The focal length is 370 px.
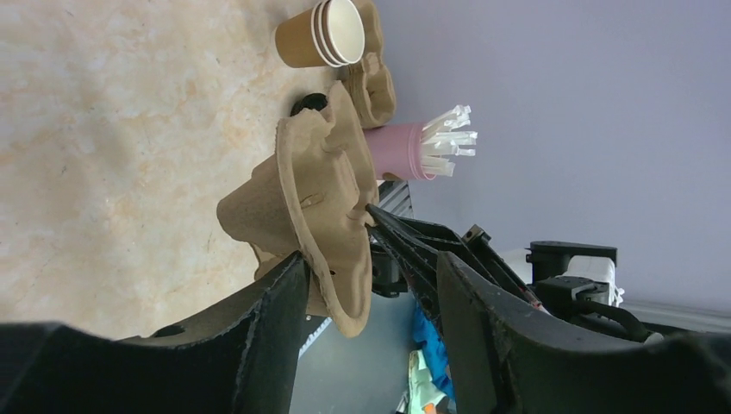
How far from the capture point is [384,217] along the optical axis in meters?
0.268

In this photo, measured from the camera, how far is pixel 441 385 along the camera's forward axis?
3.281ft

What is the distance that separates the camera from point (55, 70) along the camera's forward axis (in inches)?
13.12

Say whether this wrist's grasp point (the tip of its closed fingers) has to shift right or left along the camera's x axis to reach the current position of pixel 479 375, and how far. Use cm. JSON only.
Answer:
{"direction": "right", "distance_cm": 2.5}

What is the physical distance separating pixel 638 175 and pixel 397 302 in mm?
574

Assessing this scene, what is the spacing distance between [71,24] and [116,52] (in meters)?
0.039

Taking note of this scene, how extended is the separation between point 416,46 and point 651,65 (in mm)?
429

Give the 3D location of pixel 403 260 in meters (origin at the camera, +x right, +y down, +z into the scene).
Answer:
(0.023, 0.038, 0.266)

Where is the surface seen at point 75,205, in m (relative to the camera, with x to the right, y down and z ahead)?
(-0.281, -0.001, 0.349)

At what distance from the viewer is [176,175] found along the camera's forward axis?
433mm

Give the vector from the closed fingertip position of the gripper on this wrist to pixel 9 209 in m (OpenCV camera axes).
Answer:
(-0.304, -0.018, 0.161)

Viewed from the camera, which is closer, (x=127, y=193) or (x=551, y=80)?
(x=127, y=193)

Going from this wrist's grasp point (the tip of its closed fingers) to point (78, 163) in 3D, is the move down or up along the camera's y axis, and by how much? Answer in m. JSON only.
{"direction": "up", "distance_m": 0.061}

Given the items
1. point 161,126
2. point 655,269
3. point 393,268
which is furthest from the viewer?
point 655,269

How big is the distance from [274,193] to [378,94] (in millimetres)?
603

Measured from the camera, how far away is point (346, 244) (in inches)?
7.75

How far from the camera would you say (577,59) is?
672 mm

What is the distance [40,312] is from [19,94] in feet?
0.626

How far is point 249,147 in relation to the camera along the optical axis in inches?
20.58

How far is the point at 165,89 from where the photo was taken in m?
0.419

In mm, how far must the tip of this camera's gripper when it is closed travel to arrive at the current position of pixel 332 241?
48

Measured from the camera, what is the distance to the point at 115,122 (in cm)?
37.7

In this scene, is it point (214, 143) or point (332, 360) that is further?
point (332, 360)

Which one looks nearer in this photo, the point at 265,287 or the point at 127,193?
the point at 265,287

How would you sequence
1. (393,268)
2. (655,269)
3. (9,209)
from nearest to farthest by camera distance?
(9,209)
(393,268)
(655,269)

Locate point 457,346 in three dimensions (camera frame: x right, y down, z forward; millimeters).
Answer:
(25, 41, 110)

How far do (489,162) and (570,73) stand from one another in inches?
9.20
